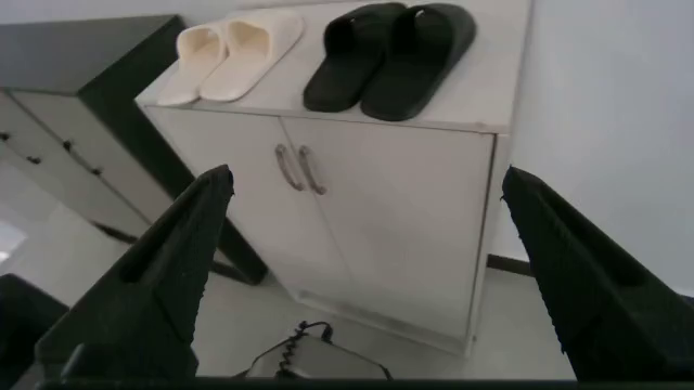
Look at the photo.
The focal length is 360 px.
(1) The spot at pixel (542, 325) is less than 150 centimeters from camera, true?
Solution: Yes.
